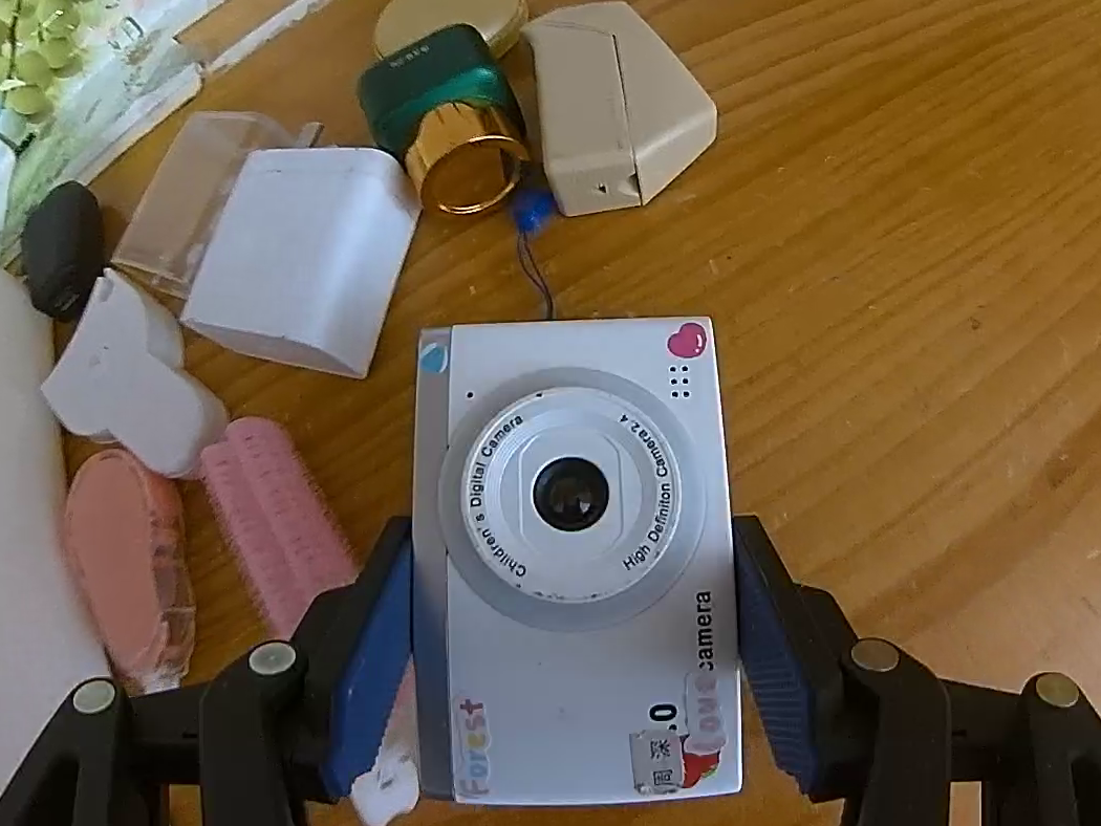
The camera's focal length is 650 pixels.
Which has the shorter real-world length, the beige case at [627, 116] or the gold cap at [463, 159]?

gold cap

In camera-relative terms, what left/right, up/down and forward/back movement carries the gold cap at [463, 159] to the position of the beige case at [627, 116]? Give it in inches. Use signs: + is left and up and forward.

(-1.6, 0.4, -0.1)

